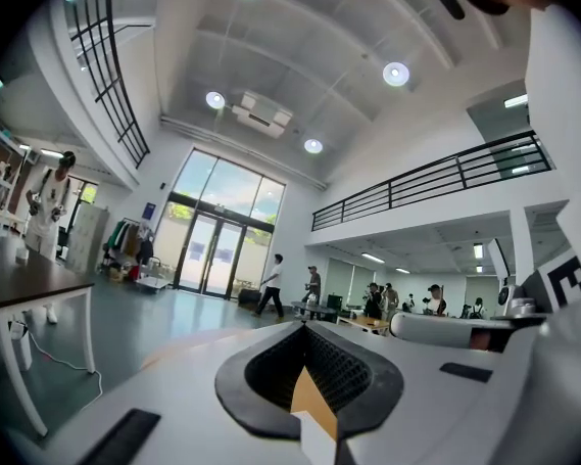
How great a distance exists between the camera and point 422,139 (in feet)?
7.333

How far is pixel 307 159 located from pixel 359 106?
2.372m

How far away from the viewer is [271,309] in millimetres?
3937

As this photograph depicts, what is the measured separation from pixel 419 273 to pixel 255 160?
268.94 inches

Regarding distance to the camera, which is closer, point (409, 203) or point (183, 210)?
point (409, 203)

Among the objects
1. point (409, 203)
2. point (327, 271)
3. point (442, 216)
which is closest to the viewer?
point (442, 216)

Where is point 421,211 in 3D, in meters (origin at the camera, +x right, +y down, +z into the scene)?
(2.065, -0.385, 1.994)

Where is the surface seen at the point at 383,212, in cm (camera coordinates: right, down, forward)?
(176.4, -41.8, 266.4)

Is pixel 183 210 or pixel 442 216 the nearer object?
pixel 442 216

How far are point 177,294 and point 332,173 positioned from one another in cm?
543.3

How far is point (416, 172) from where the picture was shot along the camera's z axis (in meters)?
2.305

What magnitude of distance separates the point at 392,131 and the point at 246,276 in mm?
5299

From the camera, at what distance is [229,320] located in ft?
8.215

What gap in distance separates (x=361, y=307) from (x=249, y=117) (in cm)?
731.5

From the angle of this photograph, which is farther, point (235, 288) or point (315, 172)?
point (315, 172)

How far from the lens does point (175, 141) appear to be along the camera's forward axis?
11.885 feet

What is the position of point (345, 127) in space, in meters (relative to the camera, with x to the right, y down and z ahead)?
(1.500, -3.009, 3.812)

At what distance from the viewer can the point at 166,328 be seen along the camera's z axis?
150.9 centimetres

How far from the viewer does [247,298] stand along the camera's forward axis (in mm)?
3716

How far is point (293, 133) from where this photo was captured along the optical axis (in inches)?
172.91

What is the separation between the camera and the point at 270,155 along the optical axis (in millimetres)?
4531

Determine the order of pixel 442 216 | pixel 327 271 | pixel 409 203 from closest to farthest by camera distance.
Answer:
1. pixel 442 216
2. pixel 409 203
3. pixel 327 271

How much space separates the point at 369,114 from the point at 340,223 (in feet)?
9.985
